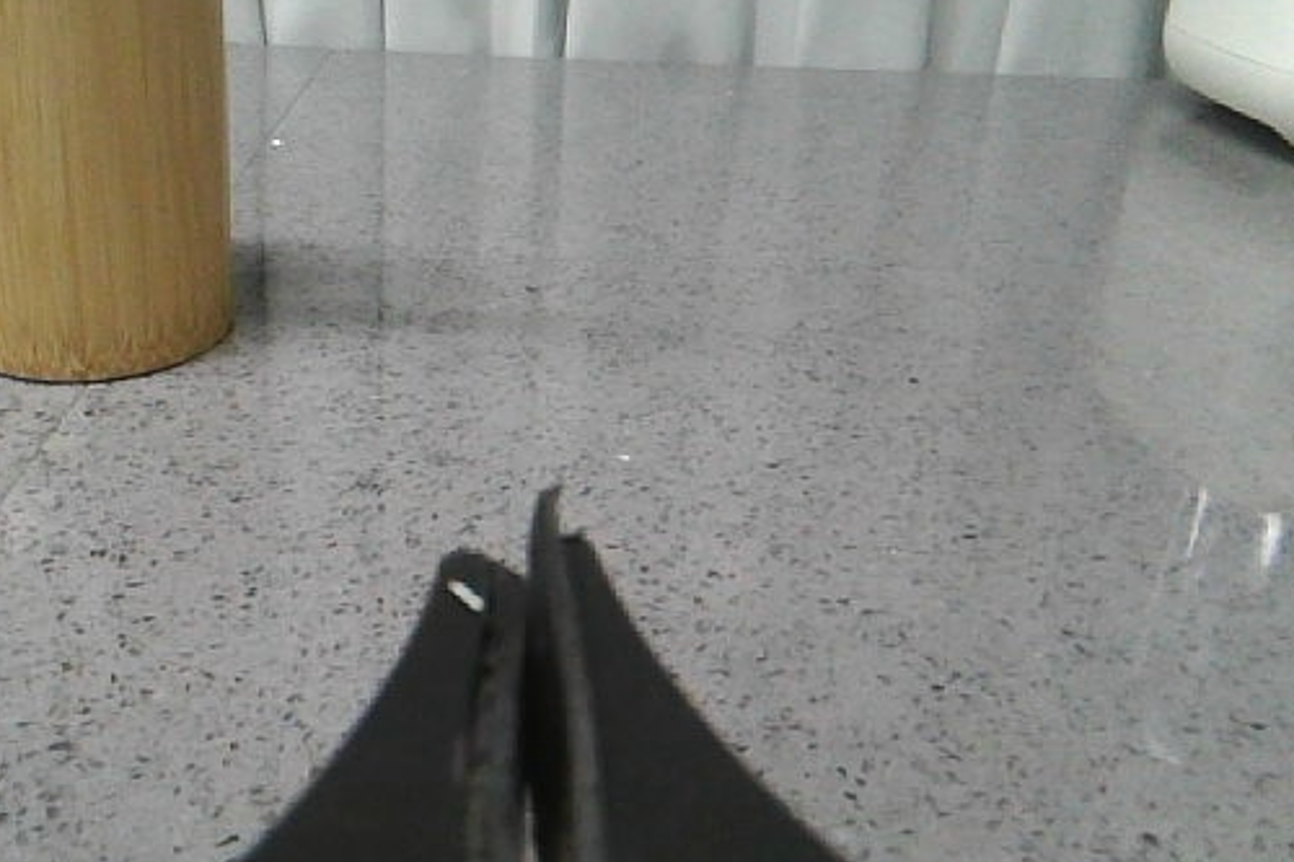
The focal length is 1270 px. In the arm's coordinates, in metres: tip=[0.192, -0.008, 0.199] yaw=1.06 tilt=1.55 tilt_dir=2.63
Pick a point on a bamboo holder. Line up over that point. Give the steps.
Bamboo holder: at (73, 122)
Where the gripper would land: below the image
Offset right in the image ≈ -0.114 m
Offset up in the image ≈ 0.225 m
Image right, in the arm's axes = (cos(yaw), sin(yaw)) = (cos(1.06), sin(1.06)) = (0.489, 0.872)
Image up, in the arm's axes = (-sin(yaw), cos(yaw)) = (-0.872, 0.489)
Move = offset right · image right + offset up · image up = -0.114 · (0.489, 0.872) + 0.225 · (-0.872, 0.489) = (-0.252, 0.011) m
Goal = tip + move = (0.192, -0.008) + (-0.252, 0.011) = (-0.060, 0.003) m
Distance to move = √((-0.252)² + 0.011²) = 0.252 m
Lined up before the move (within 0.02 m)? 0.252 ≥ 0.02, so no
